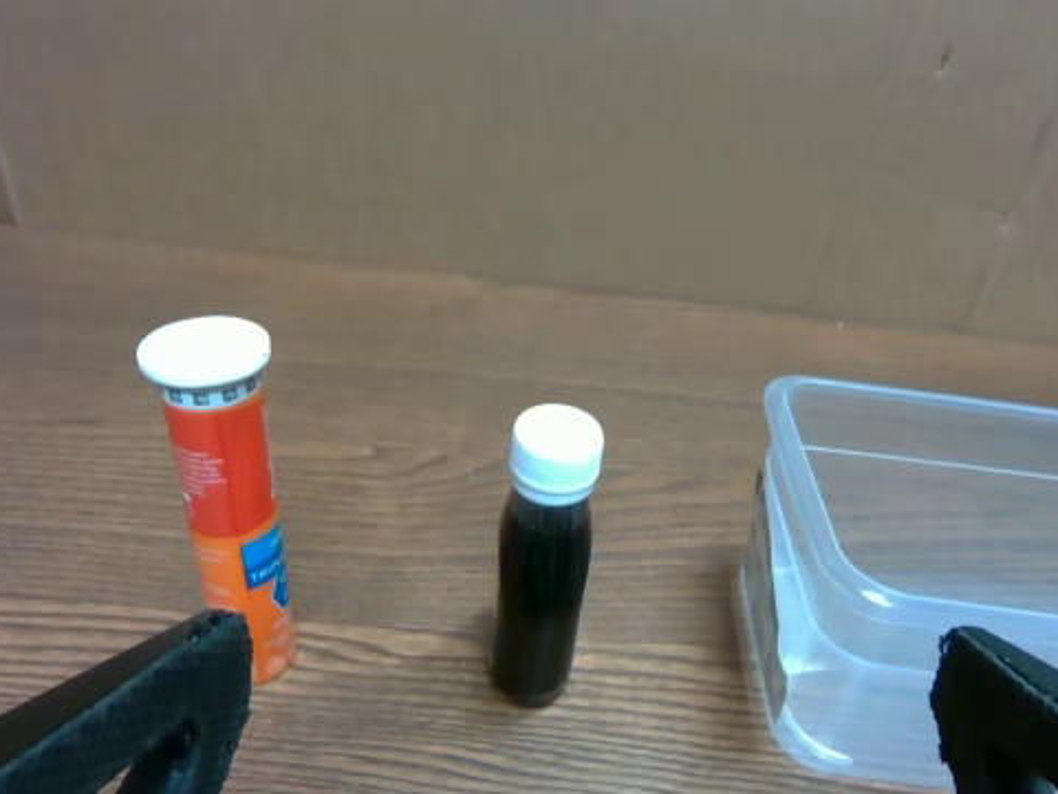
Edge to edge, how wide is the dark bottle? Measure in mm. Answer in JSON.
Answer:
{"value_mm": 29}
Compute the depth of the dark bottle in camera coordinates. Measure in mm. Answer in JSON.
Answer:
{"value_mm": 224}
